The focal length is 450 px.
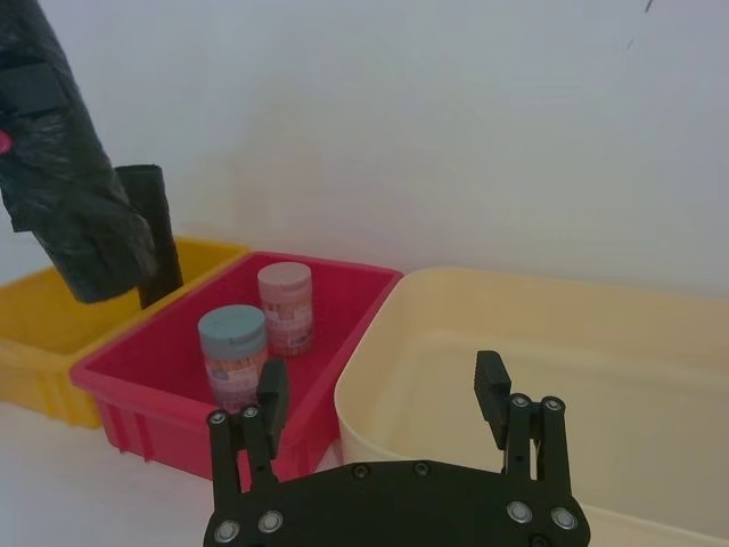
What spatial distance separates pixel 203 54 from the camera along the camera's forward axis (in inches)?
19.15

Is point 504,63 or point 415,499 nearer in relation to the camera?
point 415,499

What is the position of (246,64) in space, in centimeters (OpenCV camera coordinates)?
(-12.8, -22.3, 47.4)

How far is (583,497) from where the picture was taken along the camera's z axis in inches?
11.18

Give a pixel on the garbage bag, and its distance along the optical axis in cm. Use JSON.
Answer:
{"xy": [64, 194], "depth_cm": 21.4}

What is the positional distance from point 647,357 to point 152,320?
16.64 inches

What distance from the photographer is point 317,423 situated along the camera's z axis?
27.7 cm

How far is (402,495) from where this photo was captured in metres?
0.108

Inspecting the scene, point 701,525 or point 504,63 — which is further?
point 504,63

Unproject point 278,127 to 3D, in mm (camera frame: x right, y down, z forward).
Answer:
(-97, -161, 490)

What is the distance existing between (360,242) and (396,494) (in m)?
0.412

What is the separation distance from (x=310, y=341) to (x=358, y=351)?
5.18 inches

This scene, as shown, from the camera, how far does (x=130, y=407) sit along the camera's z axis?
27.9 cm

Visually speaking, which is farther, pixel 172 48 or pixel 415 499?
pixel 172 48

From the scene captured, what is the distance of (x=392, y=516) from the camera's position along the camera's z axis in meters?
0.103

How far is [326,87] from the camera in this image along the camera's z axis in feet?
1.492

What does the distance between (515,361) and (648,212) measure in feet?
0.580

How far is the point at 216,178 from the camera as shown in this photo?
0.543 metres
